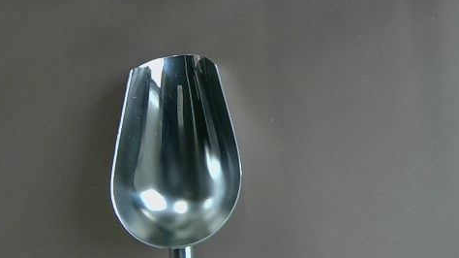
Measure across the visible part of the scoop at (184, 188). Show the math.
Actual span ≈ 9.5 cm
Opposite edges: (112, 178), (237, 196)
Span in pixels = √((237 - 112)² + (196 - 178)²) = 126 px
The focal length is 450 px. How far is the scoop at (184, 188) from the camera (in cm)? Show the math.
Depth = focal length × actual span / span in pixels = 450 × 9.5 / 126 = 33.9 cm
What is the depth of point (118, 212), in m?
0.330
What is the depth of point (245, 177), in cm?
36.5
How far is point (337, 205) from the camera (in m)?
0.362
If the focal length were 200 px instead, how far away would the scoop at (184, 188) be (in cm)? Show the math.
Depth = focal length × actual span / span in pixels = 200 × 9.5 / 126 = 15.1 cm
